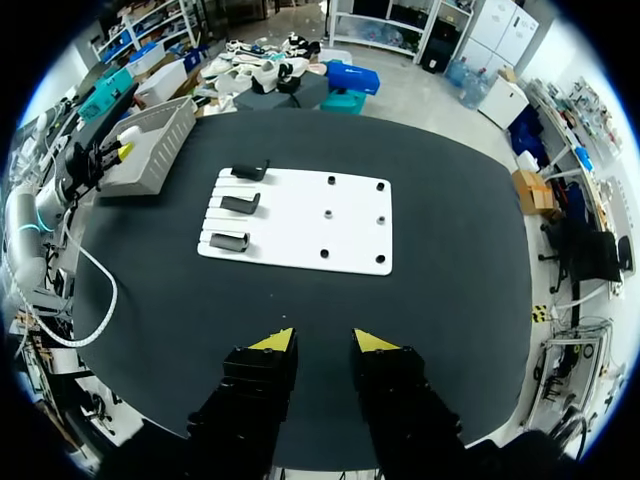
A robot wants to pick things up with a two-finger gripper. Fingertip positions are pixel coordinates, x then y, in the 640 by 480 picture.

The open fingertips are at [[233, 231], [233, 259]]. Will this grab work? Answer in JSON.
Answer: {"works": true}

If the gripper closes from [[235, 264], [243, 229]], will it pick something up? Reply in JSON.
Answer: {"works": true}

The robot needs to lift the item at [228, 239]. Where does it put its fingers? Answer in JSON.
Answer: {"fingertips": [[231, 259], [236, 232]]}

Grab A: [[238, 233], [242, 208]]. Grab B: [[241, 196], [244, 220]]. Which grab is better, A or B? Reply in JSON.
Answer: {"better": "B", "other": "finger_hits_object"}

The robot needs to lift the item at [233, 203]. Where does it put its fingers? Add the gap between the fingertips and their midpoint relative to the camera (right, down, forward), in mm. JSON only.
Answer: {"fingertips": [[240, 220], [245, 196]], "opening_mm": 41, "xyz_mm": [-124, -65, 302]}

